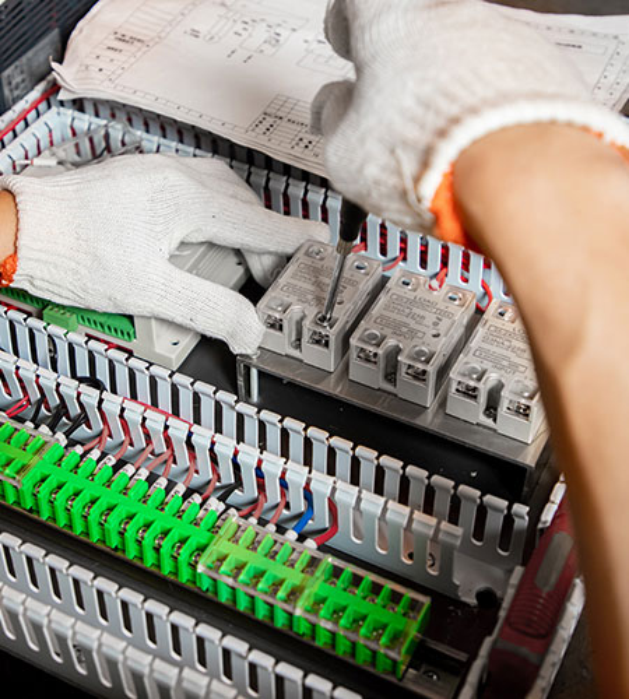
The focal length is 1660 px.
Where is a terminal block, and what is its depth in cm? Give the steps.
Location: (313, 594)
Edges: (207, 550), (417, 642)
Apparent size = √((417 - 207)² + (642 - 550)²) = 229 px
Real size ≈ 10.5 cm
Distance from the camera = focal length · real size / apparent size = 1660 · 10.5 / 229 = 76.1 cm
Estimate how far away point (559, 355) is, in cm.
56.6
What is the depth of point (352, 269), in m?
0.88
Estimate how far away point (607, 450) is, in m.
0.56
